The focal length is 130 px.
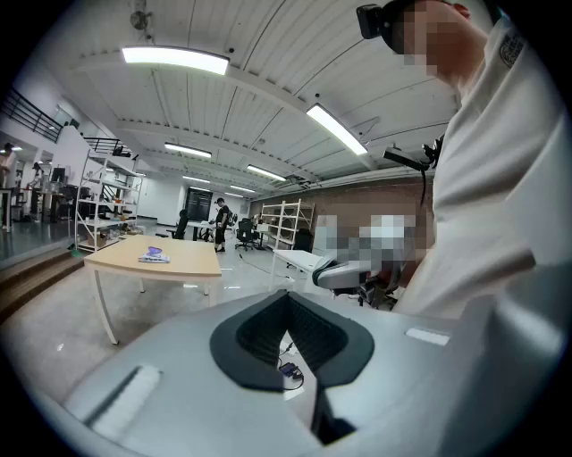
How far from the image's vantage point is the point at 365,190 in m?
3.13

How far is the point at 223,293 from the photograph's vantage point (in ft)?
6.44

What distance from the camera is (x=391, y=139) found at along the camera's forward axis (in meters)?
1.80

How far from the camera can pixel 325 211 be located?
4196 millimetres

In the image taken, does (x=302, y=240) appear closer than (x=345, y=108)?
No

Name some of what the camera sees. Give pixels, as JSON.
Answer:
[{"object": "pack", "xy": [154, 258]}]

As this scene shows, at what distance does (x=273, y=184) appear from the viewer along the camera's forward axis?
220.69 inches

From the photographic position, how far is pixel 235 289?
2154 mm

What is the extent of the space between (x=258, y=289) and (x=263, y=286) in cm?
18.0

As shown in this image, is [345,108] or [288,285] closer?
[345,108]

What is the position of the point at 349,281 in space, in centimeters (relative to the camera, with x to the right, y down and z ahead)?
(9.4, 8.4, 18.1)

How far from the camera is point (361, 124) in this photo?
1724mm

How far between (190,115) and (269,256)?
4.50m

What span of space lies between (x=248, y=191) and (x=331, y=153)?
4597 mm

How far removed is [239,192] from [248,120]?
4.55 meters

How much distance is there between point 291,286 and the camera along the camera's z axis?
2.62m

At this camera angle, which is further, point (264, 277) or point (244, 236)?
point (244, 236)

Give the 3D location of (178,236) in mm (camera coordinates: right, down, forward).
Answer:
(-2046, 221, 2175)
